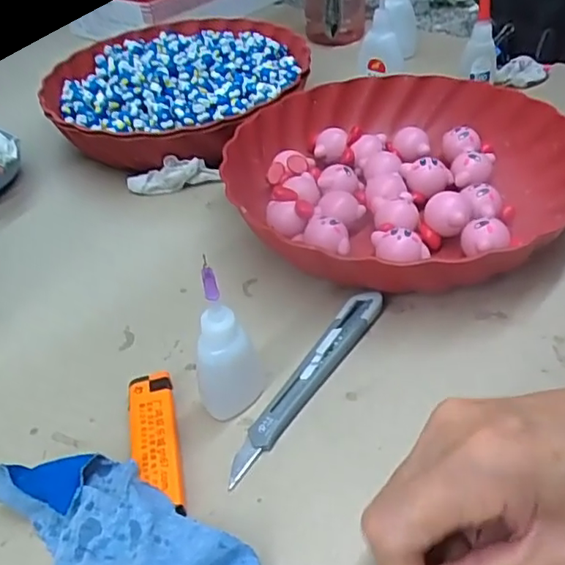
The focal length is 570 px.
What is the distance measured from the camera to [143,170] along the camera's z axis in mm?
486

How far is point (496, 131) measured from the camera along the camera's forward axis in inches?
17.98

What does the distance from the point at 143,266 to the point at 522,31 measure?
467 mm

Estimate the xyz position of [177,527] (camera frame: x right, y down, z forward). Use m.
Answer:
(-0.044, 0.103, 0.241)

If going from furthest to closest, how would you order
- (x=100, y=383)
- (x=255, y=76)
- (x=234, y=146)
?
1. (x=255, y=76)
2. (x=234, y=146)
3. (x=100, y=383)

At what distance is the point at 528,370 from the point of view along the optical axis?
0.31m

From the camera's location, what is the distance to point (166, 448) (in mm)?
276

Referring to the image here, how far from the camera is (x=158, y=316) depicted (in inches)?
14.37

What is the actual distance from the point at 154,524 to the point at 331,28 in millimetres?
623

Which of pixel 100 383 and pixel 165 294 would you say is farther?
pixel 165 294

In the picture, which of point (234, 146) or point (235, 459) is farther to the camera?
point (234, 146)

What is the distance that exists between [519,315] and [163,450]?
0.703ft

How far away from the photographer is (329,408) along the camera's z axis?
300 mm

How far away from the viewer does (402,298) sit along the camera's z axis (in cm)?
35.0

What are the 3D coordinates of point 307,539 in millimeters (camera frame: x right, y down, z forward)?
(11, 112, 250)

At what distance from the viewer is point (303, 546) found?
0.25 metres

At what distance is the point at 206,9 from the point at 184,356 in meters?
0.62

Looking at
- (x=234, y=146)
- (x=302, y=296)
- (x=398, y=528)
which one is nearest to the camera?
(x=398, y=528)

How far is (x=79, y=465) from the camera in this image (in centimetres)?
26.0

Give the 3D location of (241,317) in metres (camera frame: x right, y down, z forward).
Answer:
(-0.026, 0.022, 0.361)

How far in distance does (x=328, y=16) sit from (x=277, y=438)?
1.958 ft

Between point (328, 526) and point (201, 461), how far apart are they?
2.71 inches
